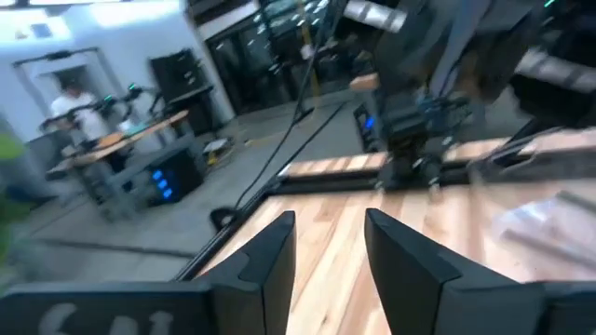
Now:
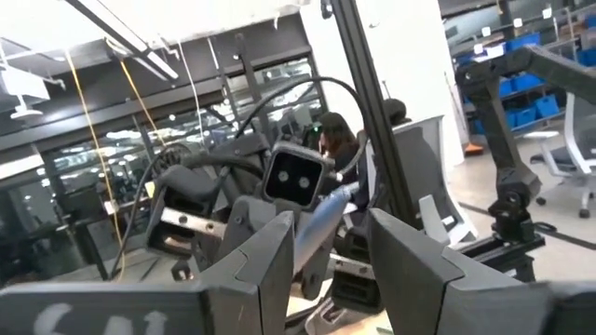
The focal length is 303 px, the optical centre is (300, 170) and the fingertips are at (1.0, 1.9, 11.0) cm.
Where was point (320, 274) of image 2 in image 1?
[505, 75]
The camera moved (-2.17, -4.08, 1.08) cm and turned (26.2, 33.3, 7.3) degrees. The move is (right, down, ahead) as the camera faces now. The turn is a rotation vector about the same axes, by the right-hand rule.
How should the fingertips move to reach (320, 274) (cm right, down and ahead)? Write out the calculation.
In image 1: (505, 75)
Lens distortion: small
With the camera's turn undone = (505, 75) rotated by (-26.2, -33.3, -7.3) degrees = (297, 214)
Disparity in y = 214 - 274 = -60 px
Pixels from centre = 214 - 170 = 44 px
Depth = (focal length · move down - pixels from centre · move ahead) / disparity = (303 · (-4.08) - 44 · 1.08) / (-60) = (-1236.24 - 47.52) / (-60) = -1283.76 / (-60) = 21.4 cm
Right of the camera = (x - centre x) · depth / focal length = (320 - 300) · 21.4 / 303 = 1.4 cm
Down from the camera = (y - centre y) · depth / focal length = (274 - 170) · 21.4 / 303 = 7.3 cm
Offset = (right, down, depth) - fingertips = (1.4, 7.3, 21.4) - (1.0, 1.9, 11.0) = (0.4, 5.4, 10.4) cm
Between the fingers? no
